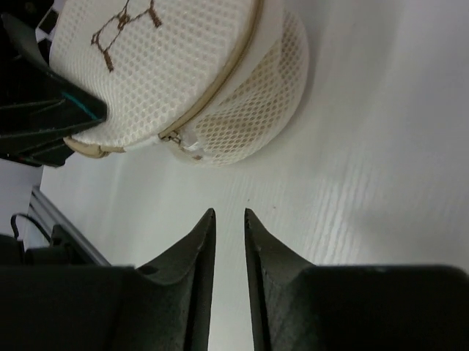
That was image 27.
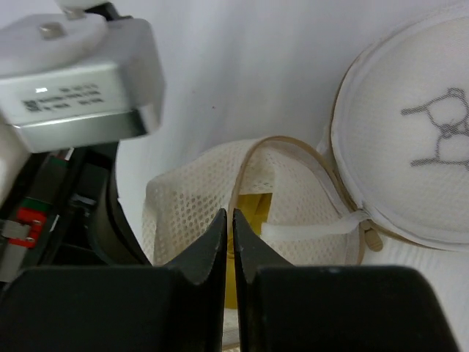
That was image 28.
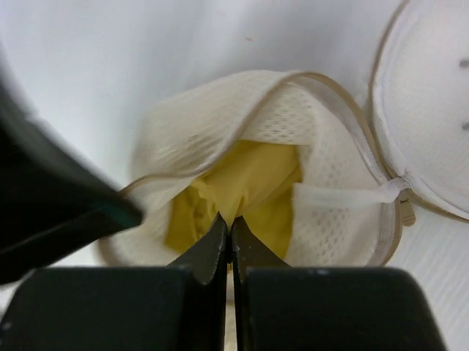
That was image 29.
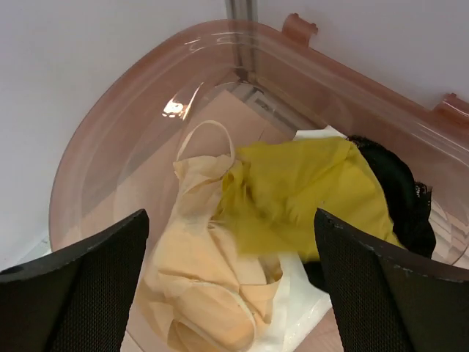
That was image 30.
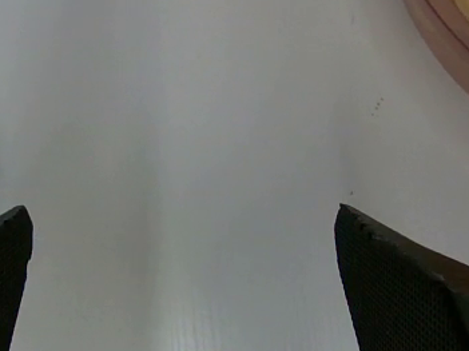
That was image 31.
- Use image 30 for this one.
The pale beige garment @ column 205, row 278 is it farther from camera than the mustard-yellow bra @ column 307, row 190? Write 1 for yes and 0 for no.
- 1
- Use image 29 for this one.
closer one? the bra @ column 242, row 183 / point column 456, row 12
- The nearer one is the bra @ column 242, row 183.
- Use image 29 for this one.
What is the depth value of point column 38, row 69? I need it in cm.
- The depth is 25.1 centimeters.
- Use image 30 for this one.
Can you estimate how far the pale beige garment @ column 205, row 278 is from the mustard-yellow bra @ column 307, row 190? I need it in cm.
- Close to 13.4 centimeters.
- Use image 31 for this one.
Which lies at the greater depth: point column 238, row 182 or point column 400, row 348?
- Farther: point column 238, row 182
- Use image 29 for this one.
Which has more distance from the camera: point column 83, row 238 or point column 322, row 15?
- The farther one is point column 322, row 15.
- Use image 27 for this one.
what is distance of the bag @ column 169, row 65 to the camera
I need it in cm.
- About 15.5 centimeters from the camera.
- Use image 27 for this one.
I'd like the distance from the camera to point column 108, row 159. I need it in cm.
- Estimated at 44.3 centimeters.
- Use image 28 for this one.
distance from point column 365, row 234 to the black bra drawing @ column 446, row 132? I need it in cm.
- Roughly 8.9 centimeters in a straight line.
